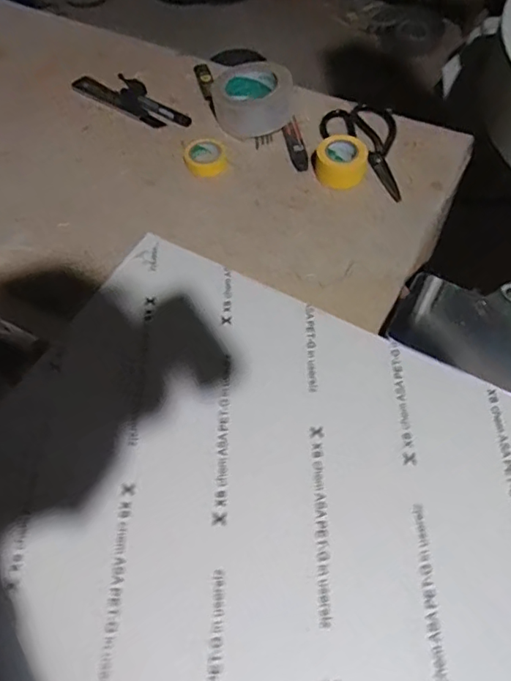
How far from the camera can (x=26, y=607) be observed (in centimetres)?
45.4

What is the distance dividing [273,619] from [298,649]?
29 millimetres

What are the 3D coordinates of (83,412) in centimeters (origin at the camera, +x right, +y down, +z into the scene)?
(-17.4, 7.3, 54.5)

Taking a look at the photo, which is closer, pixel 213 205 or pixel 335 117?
pixel 213 205

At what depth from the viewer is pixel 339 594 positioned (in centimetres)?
45.0

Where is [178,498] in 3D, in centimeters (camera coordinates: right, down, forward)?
(-7.0, 14.5, 49.5)

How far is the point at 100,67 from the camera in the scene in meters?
0.85

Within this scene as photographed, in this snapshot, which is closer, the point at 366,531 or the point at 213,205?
the point at 366,531

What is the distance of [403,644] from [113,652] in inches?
9.13

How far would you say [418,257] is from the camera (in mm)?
652

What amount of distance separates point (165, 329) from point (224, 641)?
0.30 metres

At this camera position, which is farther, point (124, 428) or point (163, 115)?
point (163, 115)

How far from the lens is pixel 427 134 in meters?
0.77

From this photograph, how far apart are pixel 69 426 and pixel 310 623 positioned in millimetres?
290

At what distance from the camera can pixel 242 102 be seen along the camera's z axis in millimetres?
773

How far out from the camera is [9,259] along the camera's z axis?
66.8 centimetres

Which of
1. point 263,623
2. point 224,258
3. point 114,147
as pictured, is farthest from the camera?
point 114,147

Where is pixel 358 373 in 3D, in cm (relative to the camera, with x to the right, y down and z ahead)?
(10.5, 3.3, 55.1)

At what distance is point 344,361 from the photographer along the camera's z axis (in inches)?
21.99

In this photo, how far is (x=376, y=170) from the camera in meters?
0.71

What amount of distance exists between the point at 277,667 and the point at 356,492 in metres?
0.15

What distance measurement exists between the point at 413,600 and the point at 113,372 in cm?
35.2

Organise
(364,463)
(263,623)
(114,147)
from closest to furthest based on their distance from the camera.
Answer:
1. (263,623)
2. (364,463)
3. (114,147)
